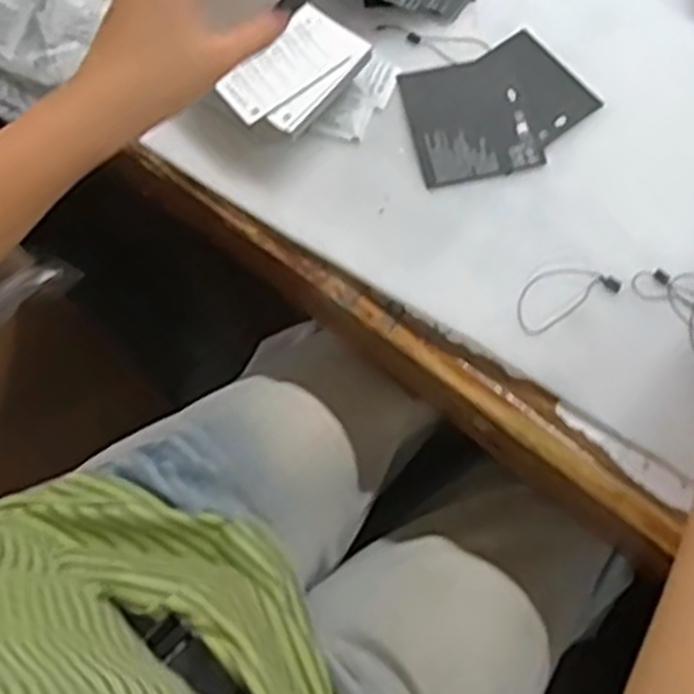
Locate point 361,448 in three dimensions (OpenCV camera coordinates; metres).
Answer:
(0.012, 0.071, 0.643)

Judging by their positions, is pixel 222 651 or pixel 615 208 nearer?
pixel 222 651

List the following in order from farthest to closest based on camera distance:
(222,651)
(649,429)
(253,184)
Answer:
(253,184) → (649,429) → (222,651)

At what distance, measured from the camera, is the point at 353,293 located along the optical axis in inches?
22.79

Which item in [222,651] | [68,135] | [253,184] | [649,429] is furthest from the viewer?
[253,184]

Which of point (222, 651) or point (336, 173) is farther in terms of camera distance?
point (336, 173)

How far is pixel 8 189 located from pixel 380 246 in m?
0.255

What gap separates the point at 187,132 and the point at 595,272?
30.9 centimetres

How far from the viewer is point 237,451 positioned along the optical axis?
0.593m

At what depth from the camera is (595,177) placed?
58.8cm

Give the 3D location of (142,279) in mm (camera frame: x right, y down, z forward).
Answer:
(-206, -71, 878)

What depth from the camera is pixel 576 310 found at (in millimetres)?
561

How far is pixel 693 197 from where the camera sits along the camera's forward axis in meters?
0.581

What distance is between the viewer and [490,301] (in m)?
0.566

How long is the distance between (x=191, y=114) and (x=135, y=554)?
1.008 ft

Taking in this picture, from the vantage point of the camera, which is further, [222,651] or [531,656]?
[531,656]

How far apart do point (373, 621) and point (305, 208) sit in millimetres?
270

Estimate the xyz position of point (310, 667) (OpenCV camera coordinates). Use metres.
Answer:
(-0.019, 0.178, 0.525)

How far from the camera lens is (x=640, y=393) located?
1.819 ft

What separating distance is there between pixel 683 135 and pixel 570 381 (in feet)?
0.679

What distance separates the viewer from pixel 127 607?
1.514ft

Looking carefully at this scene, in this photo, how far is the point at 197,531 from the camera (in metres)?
0.538

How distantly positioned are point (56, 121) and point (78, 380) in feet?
1.744
